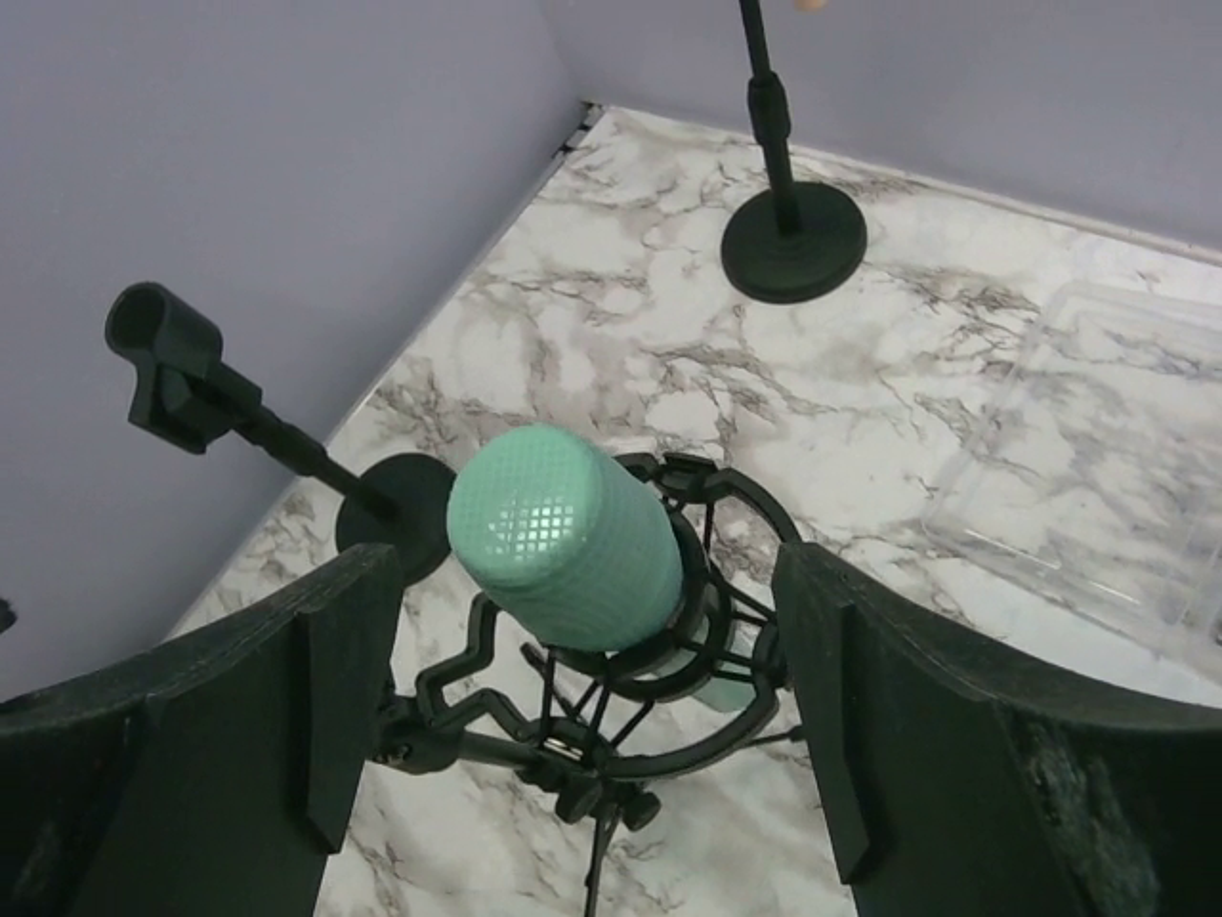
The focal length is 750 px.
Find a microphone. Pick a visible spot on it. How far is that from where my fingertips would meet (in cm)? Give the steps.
Where the fingertips would meet: pixel (585, 562), depth ≈ 14.9 cm
Microphone: pixel (554, 526), depth ≈ 14.9 cm
Forward = object depth - fingertip depth = 14.9 - 14.9 = 0.0 cm
Right of the fingertips ≈ -0.6 cm
Down from the fingertips ≈ -0.7 cm
Total distance = sqrt(forward^2 + right^2 + down^2) = sqrt(0.0^2 + (-0.6)^2 + (-0.7)^2) = 0.9 cm
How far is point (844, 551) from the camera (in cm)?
46.7
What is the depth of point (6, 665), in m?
0.564
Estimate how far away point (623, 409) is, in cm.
56.5
